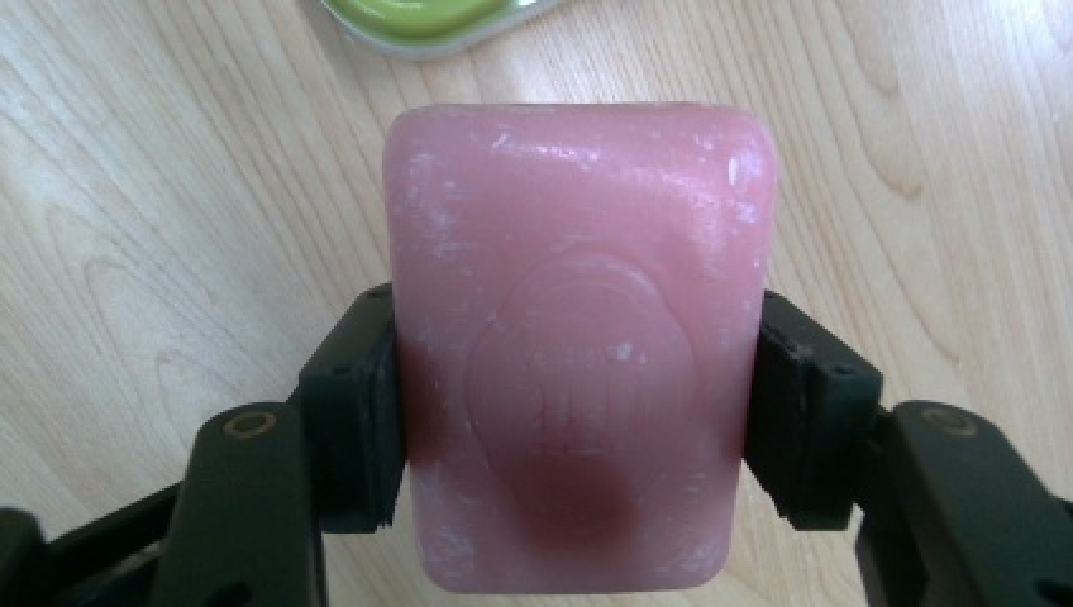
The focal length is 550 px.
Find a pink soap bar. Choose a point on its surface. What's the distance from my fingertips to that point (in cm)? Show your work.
Where the fingertips would meet: pixel (579, 335), depth ≈ 11.2 cm
Pink soap bar: pixel (578, 213), depth ≈ 6.5 cm
Ahead = object depth - fingertip depth = 6.5 - 11.2 = -4.7 cm
Right of the fingertips ≈ -0.4 cm
Down from the fingertips ≈ -1.7 cm
Straight-line distance = √(ahead² + right² + down²) = √((-4.7)² + (-0.4)² + (-1.7)²) = 5.0 cm
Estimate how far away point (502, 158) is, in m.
0.063
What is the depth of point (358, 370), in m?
0.066
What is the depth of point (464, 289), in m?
0.068
